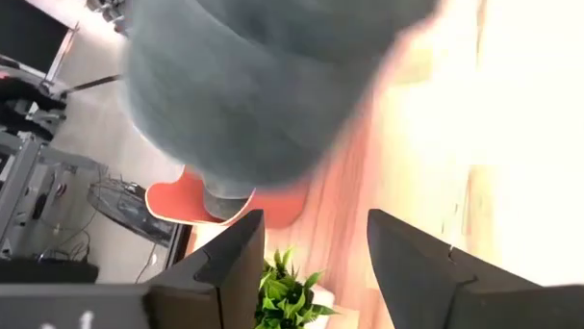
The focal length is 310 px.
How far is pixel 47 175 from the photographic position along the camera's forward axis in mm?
2818

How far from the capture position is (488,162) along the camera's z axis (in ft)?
1.013

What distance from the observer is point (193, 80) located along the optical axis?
16.0 cm

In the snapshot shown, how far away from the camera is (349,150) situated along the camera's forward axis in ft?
1.309

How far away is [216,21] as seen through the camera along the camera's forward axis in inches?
5.89

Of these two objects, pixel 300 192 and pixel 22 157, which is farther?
pixel 22 157

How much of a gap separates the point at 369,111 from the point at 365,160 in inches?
2.66

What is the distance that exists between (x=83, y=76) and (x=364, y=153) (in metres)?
4.531

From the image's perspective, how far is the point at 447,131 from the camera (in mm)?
342

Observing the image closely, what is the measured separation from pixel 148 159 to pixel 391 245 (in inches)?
100.11

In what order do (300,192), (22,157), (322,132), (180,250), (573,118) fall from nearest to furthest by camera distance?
(322,132) → (573,118) → (300,192) → (180,250) → (22,157)

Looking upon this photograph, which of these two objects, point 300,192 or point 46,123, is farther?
point 46,123

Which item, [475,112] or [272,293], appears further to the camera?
[475,112]

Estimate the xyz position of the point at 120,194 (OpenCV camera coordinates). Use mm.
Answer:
(-775, 137, 1392)

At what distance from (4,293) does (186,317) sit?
21 mm

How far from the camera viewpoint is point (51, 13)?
416.8cm

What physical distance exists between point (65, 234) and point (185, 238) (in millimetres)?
2848

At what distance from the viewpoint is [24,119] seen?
3.422 metres

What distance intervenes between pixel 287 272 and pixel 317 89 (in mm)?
175

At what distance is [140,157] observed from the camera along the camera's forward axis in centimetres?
244.2

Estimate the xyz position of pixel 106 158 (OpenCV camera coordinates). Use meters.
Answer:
(-1.665, -0.056, 2.761)

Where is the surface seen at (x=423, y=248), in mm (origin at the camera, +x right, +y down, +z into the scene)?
(31, 20, 74)

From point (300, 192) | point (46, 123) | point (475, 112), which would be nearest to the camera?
point (475, 112)
